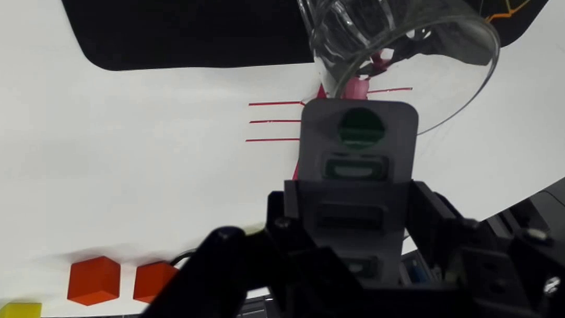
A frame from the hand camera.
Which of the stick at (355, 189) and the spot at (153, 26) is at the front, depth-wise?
The closer one is the stick at (355, 189).

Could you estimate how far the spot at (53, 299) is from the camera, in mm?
610 mm from the camera.

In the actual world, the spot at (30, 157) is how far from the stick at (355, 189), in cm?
~30.5 cm

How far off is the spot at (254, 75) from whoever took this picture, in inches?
The spot at (254, 75) sits about 11.8 in away.

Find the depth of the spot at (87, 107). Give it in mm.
Its depth is about 289 mm.

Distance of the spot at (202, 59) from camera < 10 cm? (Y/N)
N

